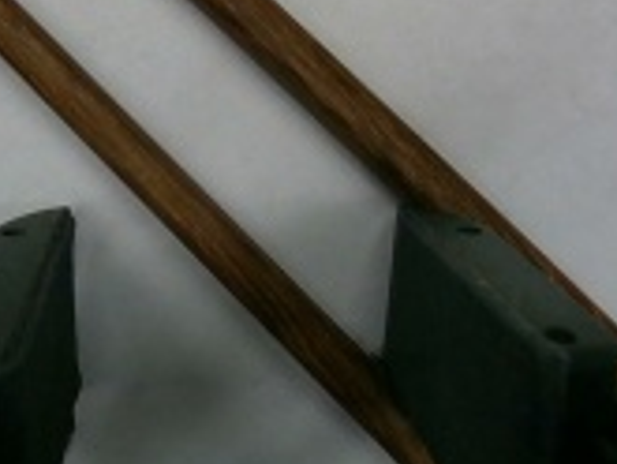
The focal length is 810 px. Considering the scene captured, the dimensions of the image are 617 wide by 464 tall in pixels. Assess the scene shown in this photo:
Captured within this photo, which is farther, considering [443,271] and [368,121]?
[368,121]

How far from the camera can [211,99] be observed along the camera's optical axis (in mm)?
105

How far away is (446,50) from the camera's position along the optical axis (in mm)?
110

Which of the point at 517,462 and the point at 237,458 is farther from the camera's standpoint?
the point at 237,458

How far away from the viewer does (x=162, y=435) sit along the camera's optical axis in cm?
10.9

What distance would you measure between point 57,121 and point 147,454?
0.05 meters

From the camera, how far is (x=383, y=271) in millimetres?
112

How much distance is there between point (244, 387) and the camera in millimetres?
110

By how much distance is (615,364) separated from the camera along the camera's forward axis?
2.73 inches

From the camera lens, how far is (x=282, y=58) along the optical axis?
10.5 cm

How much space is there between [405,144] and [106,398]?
5.2 centimetres

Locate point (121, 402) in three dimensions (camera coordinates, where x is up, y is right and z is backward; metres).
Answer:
(-0.023, -0.025, -0.107)

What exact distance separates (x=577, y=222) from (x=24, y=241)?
2.88 inches

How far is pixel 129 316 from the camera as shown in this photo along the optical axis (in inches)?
4.18

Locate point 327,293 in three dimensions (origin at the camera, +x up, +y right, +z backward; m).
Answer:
(-0.008, 0.002, -0.111)

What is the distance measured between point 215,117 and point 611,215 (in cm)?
5.5

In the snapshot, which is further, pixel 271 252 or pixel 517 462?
pixel 271 252

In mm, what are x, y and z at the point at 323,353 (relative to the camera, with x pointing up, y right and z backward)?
(-16, 2, -111)

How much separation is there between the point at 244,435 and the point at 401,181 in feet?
0.13

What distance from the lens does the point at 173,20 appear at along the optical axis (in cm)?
10.3

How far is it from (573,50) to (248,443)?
68mm
